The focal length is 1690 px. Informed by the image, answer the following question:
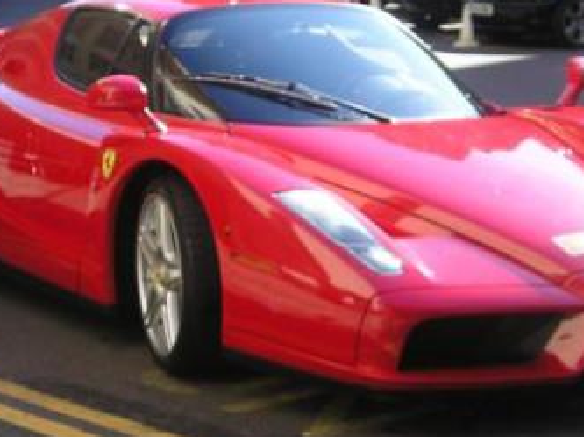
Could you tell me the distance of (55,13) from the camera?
23.1 ft

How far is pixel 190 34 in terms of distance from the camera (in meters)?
6.26

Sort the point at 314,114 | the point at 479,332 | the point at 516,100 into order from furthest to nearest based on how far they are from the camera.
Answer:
the point at 516,100, the point at 314,114, the point at 479,332

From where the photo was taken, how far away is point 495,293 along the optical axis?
16.0 feet

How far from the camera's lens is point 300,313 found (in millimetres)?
5046

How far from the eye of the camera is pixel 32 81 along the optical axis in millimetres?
6791

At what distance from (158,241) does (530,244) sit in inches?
51.4

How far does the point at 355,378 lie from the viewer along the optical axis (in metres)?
4.93

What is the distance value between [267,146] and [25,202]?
1.35 m

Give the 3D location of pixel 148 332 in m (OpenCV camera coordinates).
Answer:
(-0.49, 0.39, 5.78)

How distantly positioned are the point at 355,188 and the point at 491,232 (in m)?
0.46

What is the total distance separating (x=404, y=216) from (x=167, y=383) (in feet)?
3.45

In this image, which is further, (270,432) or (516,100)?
(516,100)

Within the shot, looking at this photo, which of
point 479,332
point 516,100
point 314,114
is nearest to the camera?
point 479,332

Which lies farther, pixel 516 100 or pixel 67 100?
pixel 516 100

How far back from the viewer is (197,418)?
526 centimetres

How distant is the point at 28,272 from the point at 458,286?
222 centimetres

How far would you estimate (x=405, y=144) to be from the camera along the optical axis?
5.64 meters

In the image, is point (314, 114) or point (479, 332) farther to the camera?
point (314, 114)

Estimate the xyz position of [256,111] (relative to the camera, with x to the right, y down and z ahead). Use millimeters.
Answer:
(-122, -373, 5872)

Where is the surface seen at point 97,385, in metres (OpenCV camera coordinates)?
(-0.65, 0.56, 5.67)

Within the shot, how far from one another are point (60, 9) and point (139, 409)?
2306 millimetres

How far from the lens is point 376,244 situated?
16.5ft
